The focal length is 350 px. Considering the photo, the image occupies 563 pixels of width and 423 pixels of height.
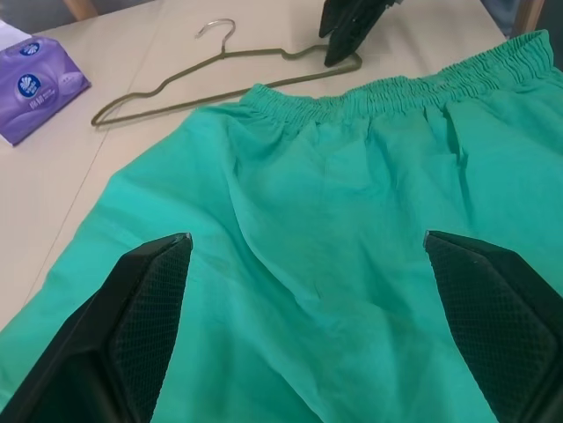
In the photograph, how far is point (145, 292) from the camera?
0.072 meters

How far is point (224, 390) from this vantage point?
166mm

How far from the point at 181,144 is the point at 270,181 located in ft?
0.252

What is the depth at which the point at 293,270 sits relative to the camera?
0.615 feet

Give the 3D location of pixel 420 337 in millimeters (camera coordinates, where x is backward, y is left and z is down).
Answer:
(-155, -63, 56)

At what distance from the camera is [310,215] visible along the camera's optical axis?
0.210 m

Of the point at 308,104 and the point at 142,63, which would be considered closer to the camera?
the point at 308,104

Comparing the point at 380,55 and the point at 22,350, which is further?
the point at 380,55

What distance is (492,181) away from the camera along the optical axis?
0.627ft

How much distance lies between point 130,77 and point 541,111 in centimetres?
40.5

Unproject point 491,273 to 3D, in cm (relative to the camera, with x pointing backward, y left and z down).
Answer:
(-7.3, -4.4, 1.3)

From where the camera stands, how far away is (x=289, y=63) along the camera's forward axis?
335mm

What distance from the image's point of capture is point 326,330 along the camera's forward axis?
16.9cm

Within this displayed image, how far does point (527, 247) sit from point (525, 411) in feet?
0.447

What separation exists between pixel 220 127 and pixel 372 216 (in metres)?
0.122

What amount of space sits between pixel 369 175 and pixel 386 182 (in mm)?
12

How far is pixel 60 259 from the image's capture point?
233mm

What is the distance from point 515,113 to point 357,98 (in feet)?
0.332

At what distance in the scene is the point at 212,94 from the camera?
339 mm

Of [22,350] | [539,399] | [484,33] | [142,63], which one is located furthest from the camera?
[142,63]

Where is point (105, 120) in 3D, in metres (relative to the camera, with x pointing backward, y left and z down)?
(-0.354, 0.183, -0.095)

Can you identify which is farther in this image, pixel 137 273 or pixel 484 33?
pixel 484 33

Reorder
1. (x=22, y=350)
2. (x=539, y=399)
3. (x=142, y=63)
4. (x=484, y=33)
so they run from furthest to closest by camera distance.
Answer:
(x=142, y=63) → (x=484, y=33) → (x=22, y=350) → (x=539, y=399)
